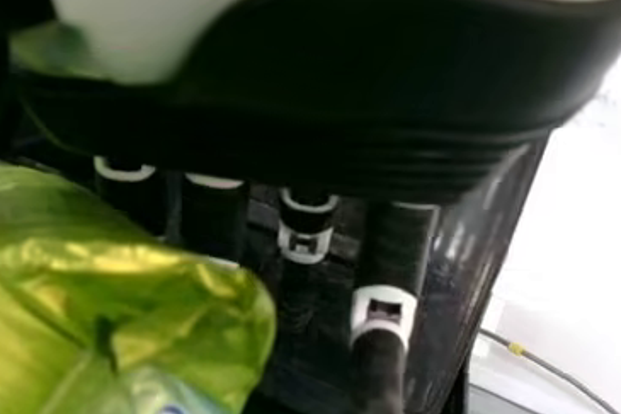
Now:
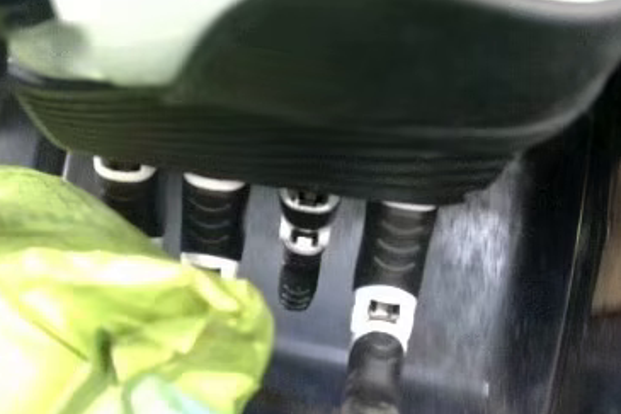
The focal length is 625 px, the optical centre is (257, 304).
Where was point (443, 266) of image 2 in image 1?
hidden
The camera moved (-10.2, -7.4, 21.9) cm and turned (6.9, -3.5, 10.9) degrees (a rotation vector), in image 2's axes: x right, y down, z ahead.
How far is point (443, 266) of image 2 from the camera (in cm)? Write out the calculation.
In image 1: hidden, so can't triangulate
Estimated depth ≈ 31.2 cm
